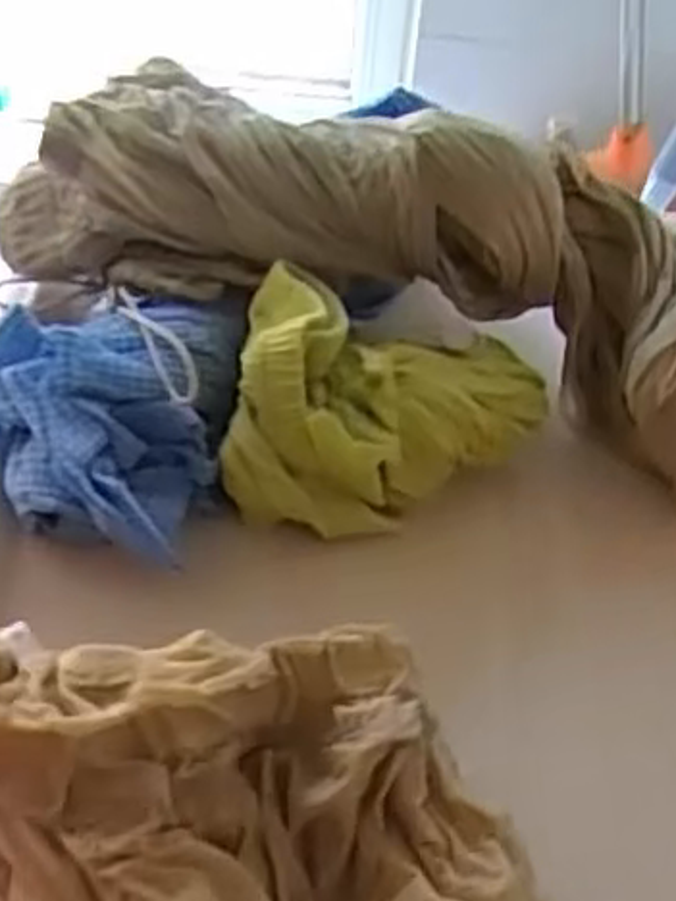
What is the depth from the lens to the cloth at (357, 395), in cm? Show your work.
Edges: (247, 309), (548, 412)
Physical size parallel to the image plane ~ 13.1 cm
Apparent size = sqrt((548 - 247)**2 + (412 - 309)**2) = 318 px
Focal length ~ 1250 px
Depth = focal length * physical size / apparent size = 1250 * 13.1 / 318 = 51.5 cm
